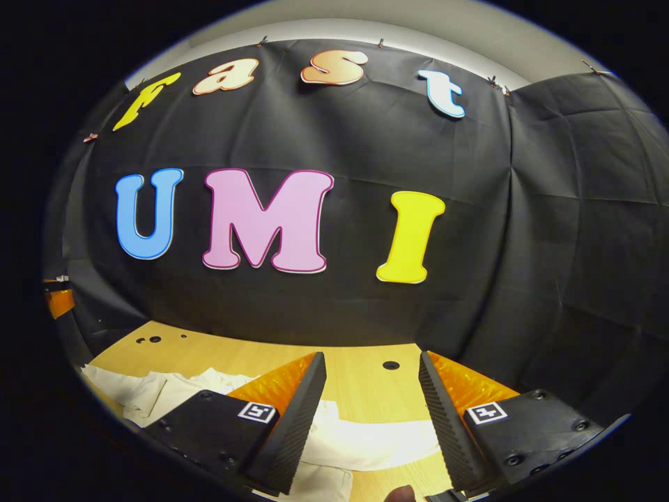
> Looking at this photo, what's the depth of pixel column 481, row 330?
64.2 centimeters
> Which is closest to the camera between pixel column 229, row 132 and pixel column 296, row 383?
pixel column 296, row 383
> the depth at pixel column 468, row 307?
69.2 centimeters
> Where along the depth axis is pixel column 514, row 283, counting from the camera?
55.3 centimeters
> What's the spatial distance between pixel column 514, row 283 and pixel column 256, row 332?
89.1 centimeters
